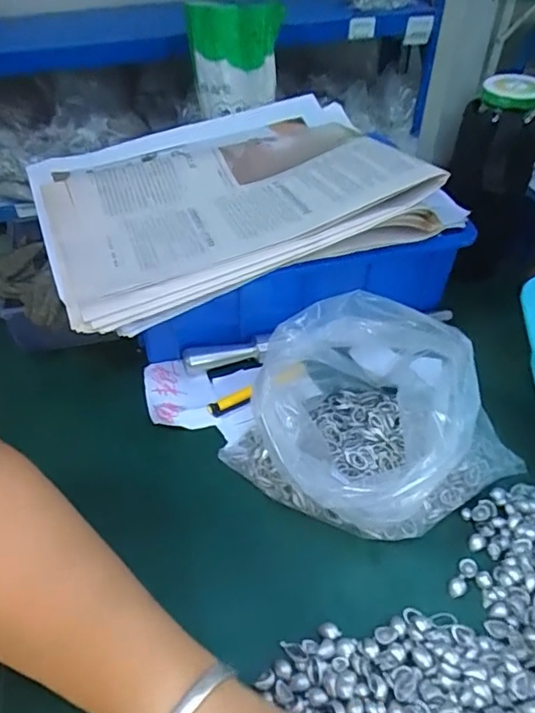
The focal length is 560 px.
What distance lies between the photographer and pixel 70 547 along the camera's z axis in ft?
0.857

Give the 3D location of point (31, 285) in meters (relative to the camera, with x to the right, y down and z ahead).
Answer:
(-0.189, -0.056, 0.446)

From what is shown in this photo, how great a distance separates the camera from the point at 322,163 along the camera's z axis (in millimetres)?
487

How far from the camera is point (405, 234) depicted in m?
0.431

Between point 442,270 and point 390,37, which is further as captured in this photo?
point 390,37

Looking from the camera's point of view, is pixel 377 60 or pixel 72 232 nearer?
pixel 72 232

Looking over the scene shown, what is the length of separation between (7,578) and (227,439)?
20.4cm

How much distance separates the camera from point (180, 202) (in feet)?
1.590

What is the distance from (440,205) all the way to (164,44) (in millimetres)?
2156

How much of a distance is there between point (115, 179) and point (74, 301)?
0.580ft

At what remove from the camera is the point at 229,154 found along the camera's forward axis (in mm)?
525

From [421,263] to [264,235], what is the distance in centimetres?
14.5

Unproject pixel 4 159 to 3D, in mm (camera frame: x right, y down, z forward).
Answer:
(-1177, -878, 2505)

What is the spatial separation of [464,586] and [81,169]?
0.493 m

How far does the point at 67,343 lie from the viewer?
0.490 m

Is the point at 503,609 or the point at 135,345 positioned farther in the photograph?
the point at 135,345

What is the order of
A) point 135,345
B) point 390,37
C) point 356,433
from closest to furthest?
point 356,433
point 135,345
point 390,37

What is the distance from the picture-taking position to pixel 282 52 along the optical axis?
1721 millimetres

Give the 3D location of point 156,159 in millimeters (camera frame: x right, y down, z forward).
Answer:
(-107, -188, 543)

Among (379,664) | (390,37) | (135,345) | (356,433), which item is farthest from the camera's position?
(390,37)

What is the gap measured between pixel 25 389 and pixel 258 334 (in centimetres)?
20.2

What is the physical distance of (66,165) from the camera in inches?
22.11

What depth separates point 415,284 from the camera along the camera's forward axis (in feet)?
1.636
